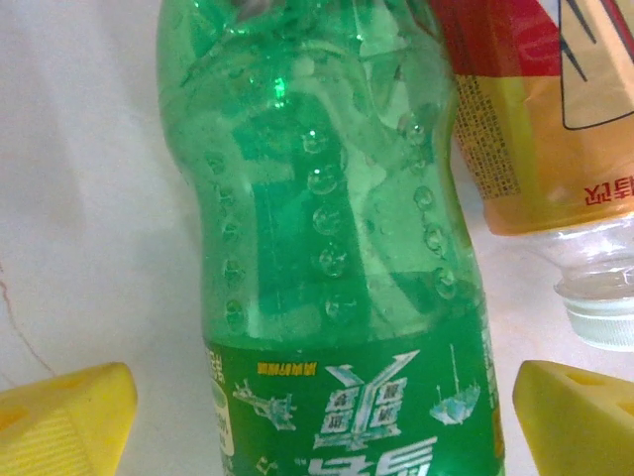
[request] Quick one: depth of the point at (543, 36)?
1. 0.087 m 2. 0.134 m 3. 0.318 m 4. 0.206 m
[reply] 1
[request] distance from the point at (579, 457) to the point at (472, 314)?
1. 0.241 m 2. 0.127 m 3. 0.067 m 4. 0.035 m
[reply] 4
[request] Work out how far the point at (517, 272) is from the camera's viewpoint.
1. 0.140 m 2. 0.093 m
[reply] 1
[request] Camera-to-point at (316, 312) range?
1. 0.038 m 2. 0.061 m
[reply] 2
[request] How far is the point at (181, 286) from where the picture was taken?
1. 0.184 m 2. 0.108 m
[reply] 2
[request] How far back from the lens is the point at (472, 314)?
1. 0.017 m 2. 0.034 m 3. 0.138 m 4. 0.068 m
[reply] 4
